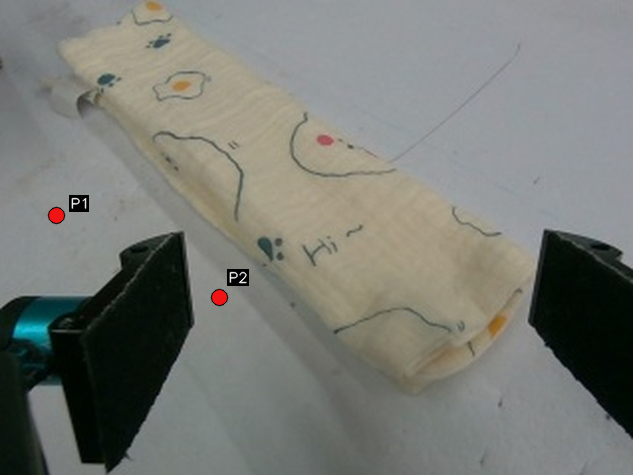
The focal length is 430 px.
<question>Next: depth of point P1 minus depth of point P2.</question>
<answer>Approx. 4.1 cm</answer>
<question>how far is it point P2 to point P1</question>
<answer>Approx. 10.9 cm</answer>
